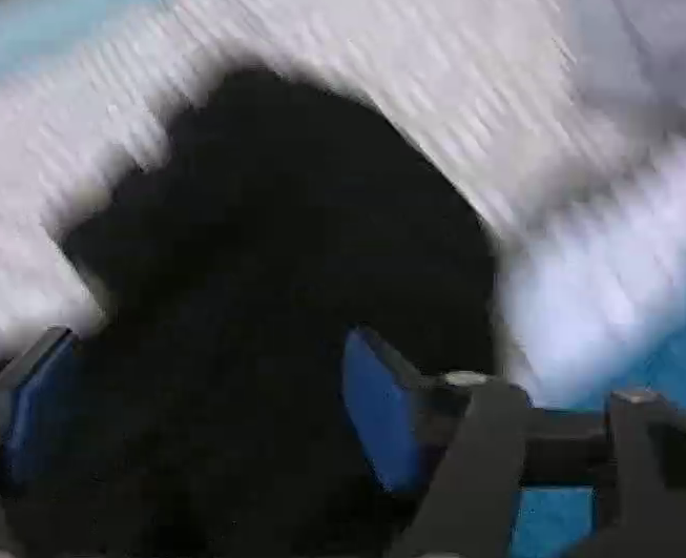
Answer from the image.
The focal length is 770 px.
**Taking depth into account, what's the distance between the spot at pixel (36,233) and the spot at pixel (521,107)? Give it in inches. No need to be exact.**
8 inches

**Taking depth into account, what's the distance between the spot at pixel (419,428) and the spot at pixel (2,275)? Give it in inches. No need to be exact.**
10 inches

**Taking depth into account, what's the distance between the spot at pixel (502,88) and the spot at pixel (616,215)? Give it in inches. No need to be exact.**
3 inches

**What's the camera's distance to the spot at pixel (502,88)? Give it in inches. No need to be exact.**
11 inches

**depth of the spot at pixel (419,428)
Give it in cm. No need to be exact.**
9 centimeters

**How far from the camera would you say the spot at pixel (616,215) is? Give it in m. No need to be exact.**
0.24 meters

